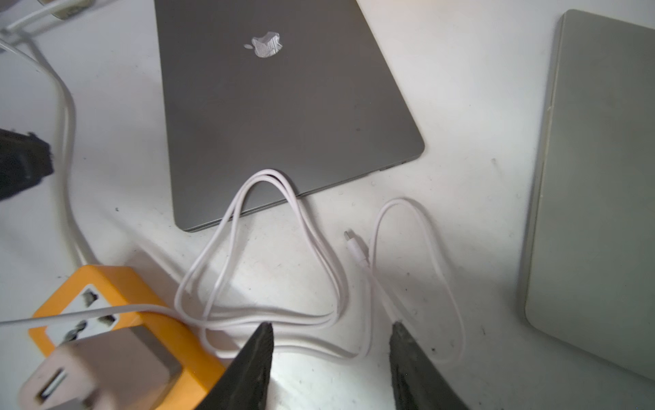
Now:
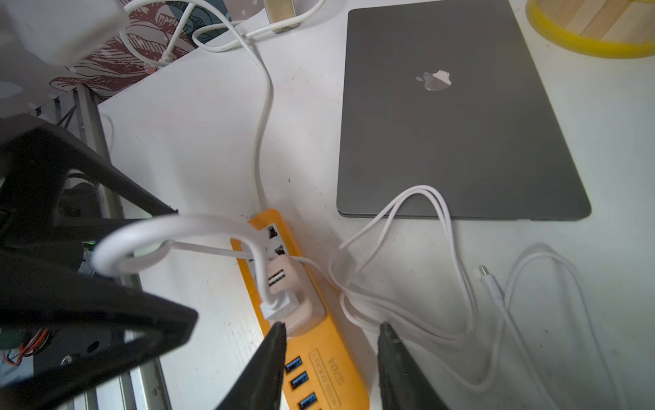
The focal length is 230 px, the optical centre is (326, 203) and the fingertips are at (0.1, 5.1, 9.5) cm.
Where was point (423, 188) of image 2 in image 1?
[263, 173]
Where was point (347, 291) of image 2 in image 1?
[206, 324]
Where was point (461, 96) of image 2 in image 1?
[294, 57]
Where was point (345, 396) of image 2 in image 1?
out of view
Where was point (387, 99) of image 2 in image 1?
[216, 78]
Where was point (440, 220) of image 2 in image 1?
[289, 202]
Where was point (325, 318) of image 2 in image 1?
[178, 376]
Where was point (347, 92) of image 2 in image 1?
[168, 81]
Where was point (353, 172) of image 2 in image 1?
[190, 176]
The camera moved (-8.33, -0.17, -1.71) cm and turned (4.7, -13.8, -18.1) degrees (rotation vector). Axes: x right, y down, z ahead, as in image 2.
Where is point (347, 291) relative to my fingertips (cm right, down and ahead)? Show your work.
Match in image 1: (206, 324)
Lens distortion: small
With the camera's turn undone = (206, 324) rotated by (-4.7, 13.8, 18.1) degrees = (235, 302)
Disparity in x = 235 - 347 = -112 px
Pixels from centre = 235 - 326 = -91 px
Depth = (focal length * move right - pixels from centre * move ahead) / disparity = (230 * (-8.33) - (-91) * (-1.71)) / (-112) = (-1915.9 - 155.61) / (-112) = -2071.51 / (-112) = 18.5 cm
Right of the camera ~ 1.7 cm
Down from the camera ~ 6.6 cm
From the fingertips = (right, down, depth) - fingertips = (1.7, 6.6, 18.5) - (0.1, 5.1, 9.5) = (1.6, 1.5, 9.0) cm
Between the fingers? no
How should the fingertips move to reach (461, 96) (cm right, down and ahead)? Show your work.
Match in image 1: (294, 57)
Lens distortion: small
With the camera's turn undone = (294, 57) rotated by (-4.7, 13.8, 18.1) degrees = (392, 86)
Disparity in x = 392 - 461 = -69 px
Pixels from centre = 392 - 326 = 66 px
Depth = (focal length * move right - pixels from centre * move ahead) / disparity = (230 * (-8.33) - 66 * (-1.71)) / (-69) = (-1915.9 - (-112.86)) / (-69) = -1803.04 / (-69) = 26.1 cm
Right of the camera ~ 15.2 cm
Down from the camera ~ -11.4 cm
From the fingertips = (right, down, depth) - fingertips = (15.2, -11.4, 26.1) - (0.1, 5.1, 9.5) = (15.1, -16.5, 16.6) cm
Between the fingers? no
